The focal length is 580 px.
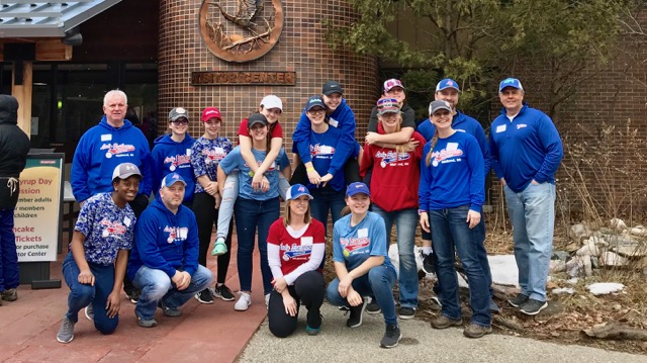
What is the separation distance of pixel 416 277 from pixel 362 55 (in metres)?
5.41

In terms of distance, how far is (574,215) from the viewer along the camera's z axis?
10305mm

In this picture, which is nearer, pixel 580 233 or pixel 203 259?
pixel 203 259

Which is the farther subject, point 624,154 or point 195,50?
point 624,154

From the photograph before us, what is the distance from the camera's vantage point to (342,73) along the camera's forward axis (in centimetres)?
932

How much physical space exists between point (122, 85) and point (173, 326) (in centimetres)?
806

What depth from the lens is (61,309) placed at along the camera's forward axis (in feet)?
17.0

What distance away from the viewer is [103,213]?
14.6 ft

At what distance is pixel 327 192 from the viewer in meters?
5.36

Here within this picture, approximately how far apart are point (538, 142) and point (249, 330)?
2905 millimetres

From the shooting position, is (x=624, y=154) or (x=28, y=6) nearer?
(x=28, y=6)

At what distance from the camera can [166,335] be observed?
4488 mm

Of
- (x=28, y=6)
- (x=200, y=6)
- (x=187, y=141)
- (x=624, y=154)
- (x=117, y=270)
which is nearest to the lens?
(x=117, y=270)

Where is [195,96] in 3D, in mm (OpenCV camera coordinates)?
(-2049, -1361, 9234)

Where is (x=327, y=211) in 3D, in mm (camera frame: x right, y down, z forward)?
(34, 287, 5461)

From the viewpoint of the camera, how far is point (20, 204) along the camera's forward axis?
20.1ft

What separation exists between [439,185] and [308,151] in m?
1.26

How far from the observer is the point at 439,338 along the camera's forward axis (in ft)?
14.8

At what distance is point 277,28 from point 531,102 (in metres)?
5.20

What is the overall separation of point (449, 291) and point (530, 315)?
2.83 ft

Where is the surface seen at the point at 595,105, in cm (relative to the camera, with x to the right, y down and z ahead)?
(534, -149, 1129)

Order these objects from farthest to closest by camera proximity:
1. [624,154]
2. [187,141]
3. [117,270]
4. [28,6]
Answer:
[624,154], [28,6], [187,141], [117,270]

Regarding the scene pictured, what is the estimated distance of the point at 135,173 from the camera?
4.44 m
